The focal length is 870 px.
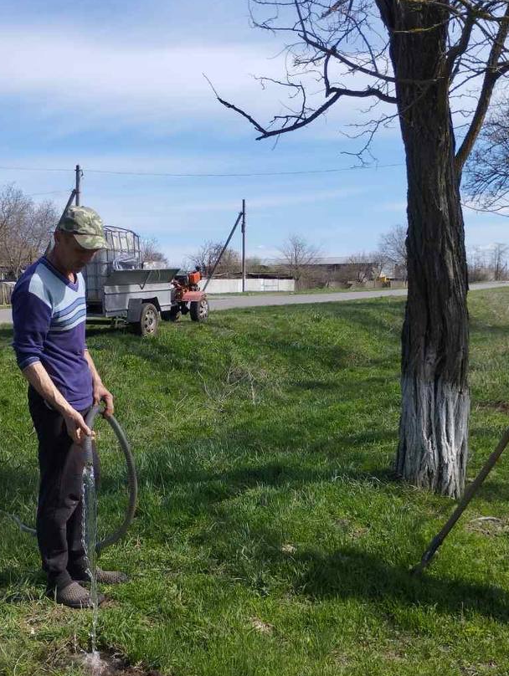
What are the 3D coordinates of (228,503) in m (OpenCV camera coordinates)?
(-0.20, 1.26, 6.50)

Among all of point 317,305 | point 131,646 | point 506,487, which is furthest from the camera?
point 317,305

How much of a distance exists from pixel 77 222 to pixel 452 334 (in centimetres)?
367

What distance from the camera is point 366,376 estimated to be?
50.0 ft

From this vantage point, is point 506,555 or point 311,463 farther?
point 311,463

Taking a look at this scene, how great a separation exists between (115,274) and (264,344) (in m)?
3.16

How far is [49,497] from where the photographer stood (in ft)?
15.0

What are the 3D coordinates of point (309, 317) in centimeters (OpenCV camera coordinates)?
(131, -48, 2082)

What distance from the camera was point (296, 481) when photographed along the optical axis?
23.3ft

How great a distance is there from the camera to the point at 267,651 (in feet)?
13.8

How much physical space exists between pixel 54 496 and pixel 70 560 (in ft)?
1.63

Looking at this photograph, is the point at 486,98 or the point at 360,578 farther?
the point at 486,98

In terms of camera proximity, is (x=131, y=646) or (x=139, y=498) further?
(x=139, y=498)

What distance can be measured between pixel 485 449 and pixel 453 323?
2.34 m

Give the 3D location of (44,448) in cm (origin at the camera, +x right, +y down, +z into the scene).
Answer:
(-112, 59, 457)

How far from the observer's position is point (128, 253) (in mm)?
18291

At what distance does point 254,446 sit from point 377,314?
15002 millimetres

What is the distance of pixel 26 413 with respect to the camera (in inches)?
389

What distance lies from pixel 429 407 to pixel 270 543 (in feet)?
6.58

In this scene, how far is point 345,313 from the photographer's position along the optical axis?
22358 millimetres

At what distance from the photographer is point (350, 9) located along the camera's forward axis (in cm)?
703

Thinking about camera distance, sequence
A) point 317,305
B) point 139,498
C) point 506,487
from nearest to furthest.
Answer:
point 139,498 < point 506,487 < point 317,305

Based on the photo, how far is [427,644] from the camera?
4529mm
